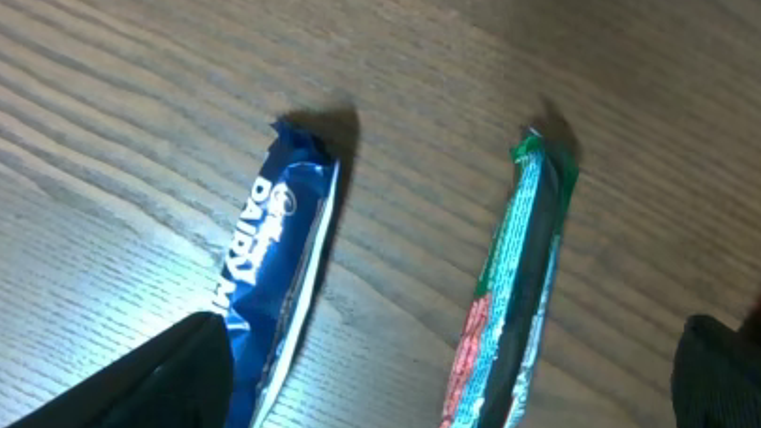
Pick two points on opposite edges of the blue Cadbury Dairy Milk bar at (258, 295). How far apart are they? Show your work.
True size ≈ 3.7 cm
Opposite edges: (218, 284), (306, 310)
Size in the image = sqrt((306 - 218)^2 + (310 - 284)^2) = 92 px
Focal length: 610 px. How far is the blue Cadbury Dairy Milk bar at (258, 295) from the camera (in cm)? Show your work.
Distance from the camera = focal length * true size / size in the image = 610 * 3.7 / 92 = 24.5 cm
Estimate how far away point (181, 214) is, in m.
0.260
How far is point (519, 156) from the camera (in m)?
0.251
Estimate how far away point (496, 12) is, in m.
0.270
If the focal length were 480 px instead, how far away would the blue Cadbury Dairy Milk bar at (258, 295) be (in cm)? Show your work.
Distance from the camera = focal length * true size / size in the image = 480 * 3.7 / 92 = 19.3 cm
